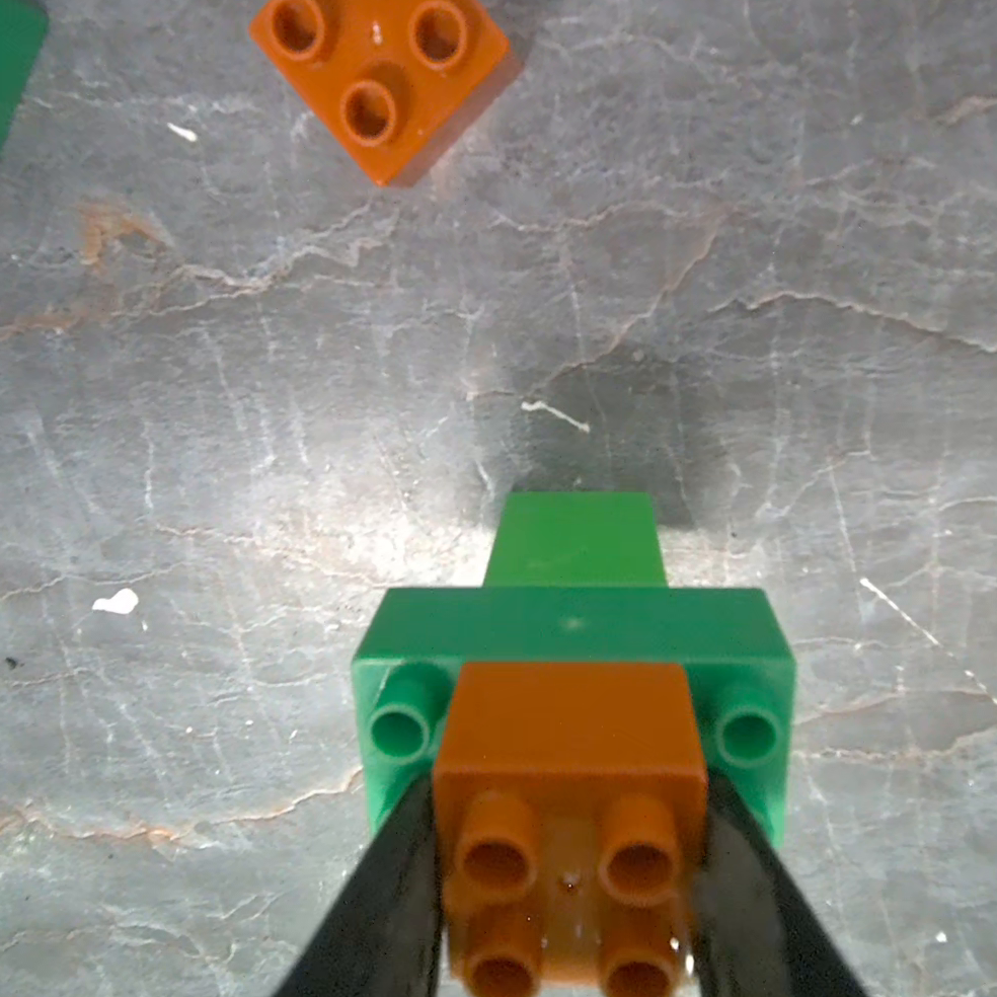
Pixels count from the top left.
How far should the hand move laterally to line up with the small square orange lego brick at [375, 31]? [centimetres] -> Left: 3.3 centimetres
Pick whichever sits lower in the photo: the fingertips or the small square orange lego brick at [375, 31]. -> The fingertips
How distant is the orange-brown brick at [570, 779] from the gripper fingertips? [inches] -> About 0.8 inches
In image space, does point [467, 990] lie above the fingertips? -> No
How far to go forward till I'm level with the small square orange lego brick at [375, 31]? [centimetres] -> About 6.2 centimetres
